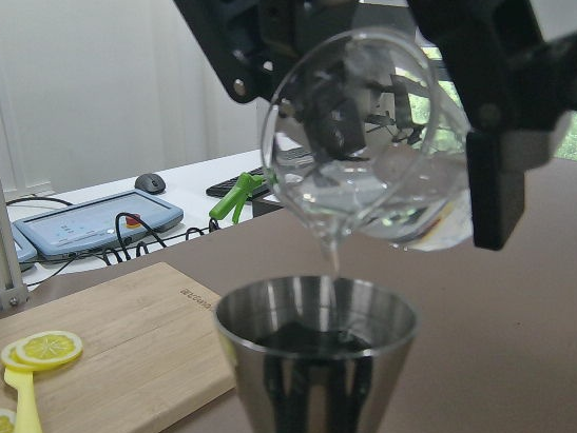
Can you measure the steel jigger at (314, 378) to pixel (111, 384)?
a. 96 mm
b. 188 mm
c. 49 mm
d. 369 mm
d.
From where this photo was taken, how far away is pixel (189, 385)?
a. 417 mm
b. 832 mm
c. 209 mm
a.
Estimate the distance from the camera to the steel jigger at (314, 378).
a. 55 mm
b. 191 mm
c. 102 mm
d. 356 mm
c.
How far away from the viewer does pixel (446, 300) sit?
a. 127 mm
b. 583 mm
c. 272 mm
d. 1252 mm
b.
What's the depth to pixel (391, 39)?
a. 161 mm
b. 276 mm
a.
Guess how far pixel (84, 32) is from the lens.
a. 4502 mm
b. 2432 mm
b.
